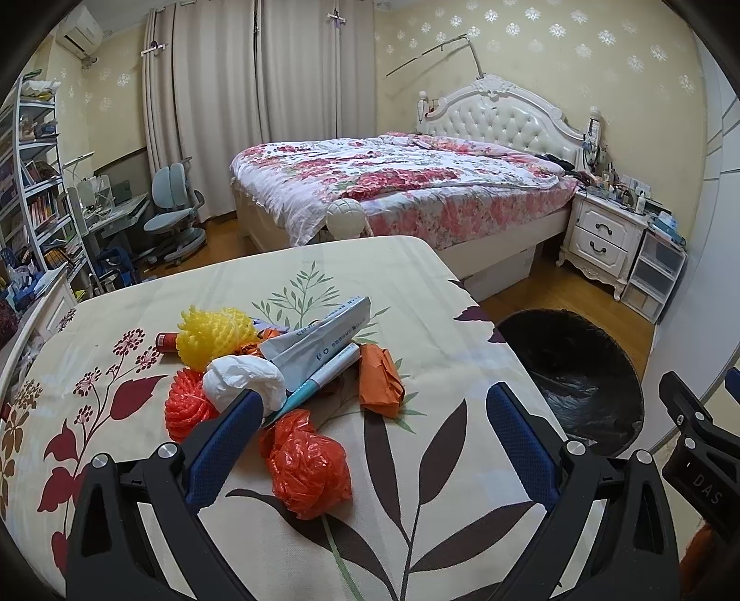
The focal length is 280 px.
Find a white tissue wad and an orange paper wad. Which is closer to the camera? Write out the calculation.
White tissue wad: at (245, 382), depth ≈ 15.7 cm
Orange paper wad: at (380, 379), depth ≈ 20.7 cm
Compare the depths: 15.7 < 20.7
Answer: white tissue wad
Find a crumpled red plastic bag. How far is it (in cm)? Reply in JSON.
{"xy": [307, 467], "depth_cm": 13.3}
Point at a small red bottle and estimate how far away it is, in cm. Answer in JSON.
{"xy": [165, 342], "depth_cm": 24.2}
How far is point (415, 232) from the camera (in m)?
0.80
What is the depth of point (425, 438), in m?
0.19
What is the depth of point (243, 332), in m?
0.23
